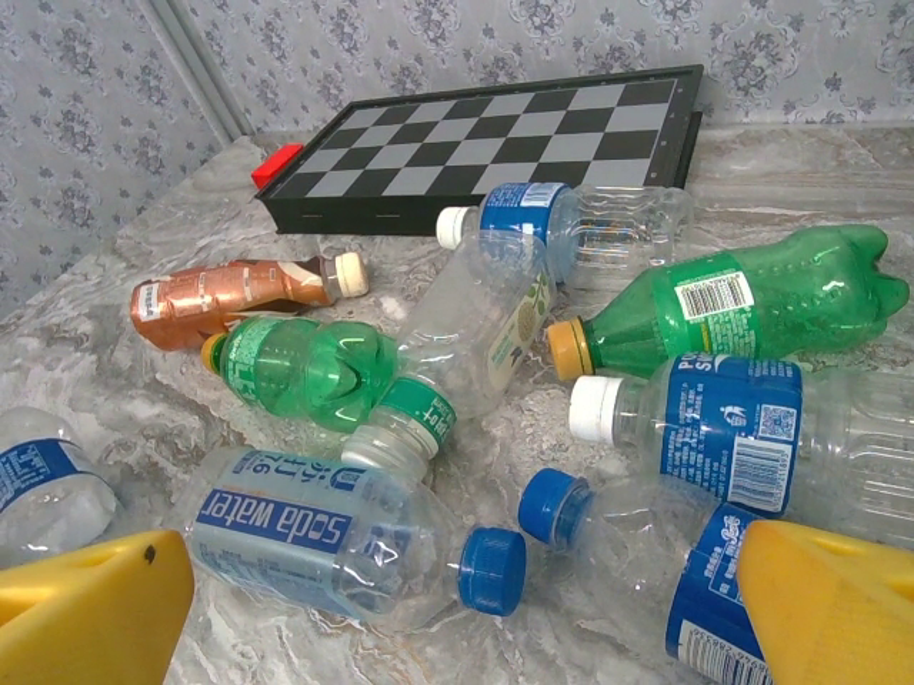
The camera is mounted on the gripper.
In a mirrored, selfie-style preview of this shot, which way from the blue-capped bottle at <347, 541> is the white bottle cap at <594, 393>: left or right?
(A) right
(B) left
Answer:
(B)
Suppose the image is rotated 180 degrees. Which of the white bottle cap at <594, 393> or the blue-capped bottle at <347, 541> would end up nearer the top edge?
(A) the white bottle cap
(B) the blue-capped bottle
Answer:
(B)
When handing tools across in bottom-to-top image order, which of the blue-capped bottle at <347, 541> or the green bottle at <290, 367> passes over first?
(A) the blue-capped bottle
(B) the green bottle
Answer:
(A)
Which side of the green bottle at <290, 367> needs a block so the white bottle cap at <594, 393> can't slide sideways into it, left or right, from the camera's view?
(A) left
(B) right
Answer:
(B)
